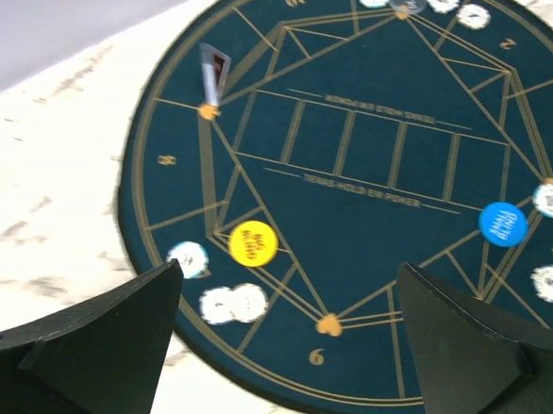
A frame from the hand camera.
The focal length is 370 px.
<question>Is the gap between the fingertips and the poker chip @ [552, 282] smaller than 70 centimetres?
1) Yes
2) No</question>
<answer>1</answer>
